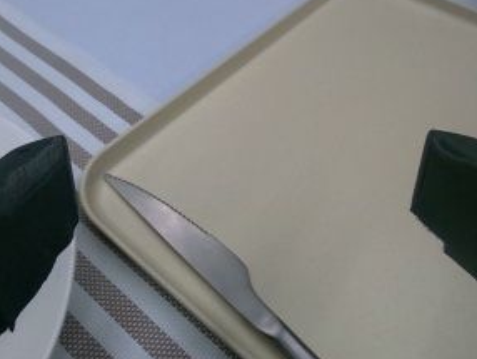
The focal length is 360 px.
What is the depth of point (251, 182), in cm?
22.7
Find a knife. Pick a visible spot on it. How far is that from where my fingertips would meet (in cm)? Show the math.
Where the fingertips would meet: pixel (250, 168), depth ≈ 11.2 cm
Knife: pixel (199, 249), depth ≈ 19.6 cm
Forward = object depth − fingertip depth = 19.6 − 11.2 = 8.4 cm
Right of the fingertips ≈ -2.0 cm
Down from the fingertips ≈ 4.5 cm
Straight-line distance = √(forward² + right² + down²) = √(8.4² + (-2.0)² + 4.5²) = 9.7 cm
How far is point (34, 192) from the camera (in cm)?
7.1
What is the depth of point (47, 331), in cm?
14.2
